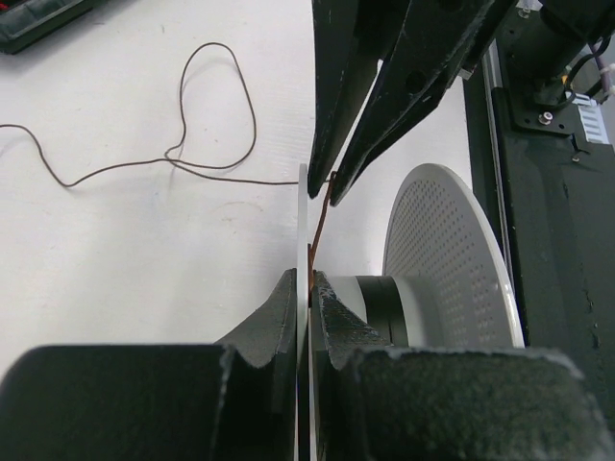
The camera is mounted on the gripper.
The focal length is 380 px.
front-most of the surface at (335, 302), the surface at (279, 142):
the surface at (335, 302)
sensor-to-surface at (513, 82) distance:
428mm
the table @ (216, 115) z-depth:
375mm
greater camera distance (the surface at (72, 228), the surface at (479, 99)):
the surface at (479, 99)
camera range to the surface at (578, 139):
413mm
